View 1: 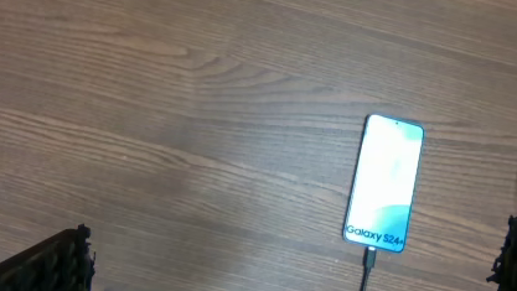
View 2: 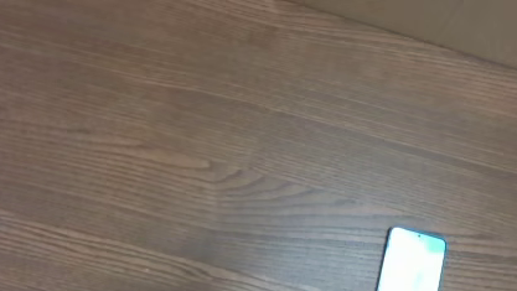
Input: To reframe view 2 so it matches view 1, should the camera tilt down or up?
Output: down
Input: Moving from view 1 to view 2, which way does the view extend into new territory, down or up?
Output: up
